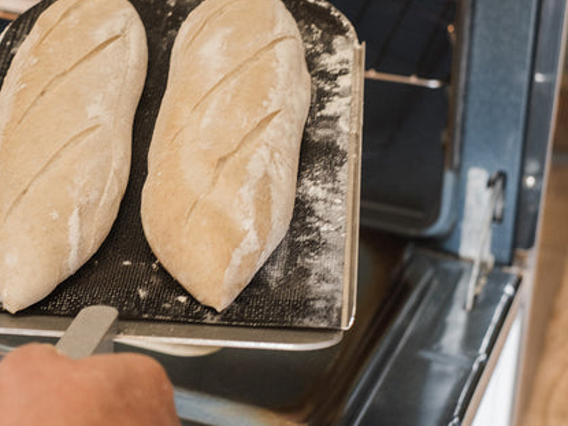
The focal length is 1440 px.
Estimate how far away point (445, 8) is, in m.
1.437
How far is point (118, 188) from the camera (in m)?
0.884
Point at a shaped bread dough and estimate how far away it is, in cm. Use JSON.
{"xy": [226, 143], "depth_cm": 87.9}
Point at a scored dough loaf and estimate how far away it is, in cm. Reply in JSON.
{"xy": [58, 144], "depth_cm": 88.9}
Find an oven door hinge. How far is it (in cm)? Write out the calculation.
Location: (481, 226)
Edge pixels: (470, 310), (486, 171)
Size in pixels = sqrt((486 - 470)^2 + (310 - 171)^2) = 140 px
Physical size: about 10.8 cm
Depth = focal length * physical size / size in pixels = 1440 * 10.8 / 140 = 111.1 cm
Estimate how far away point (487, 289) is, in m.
1.122
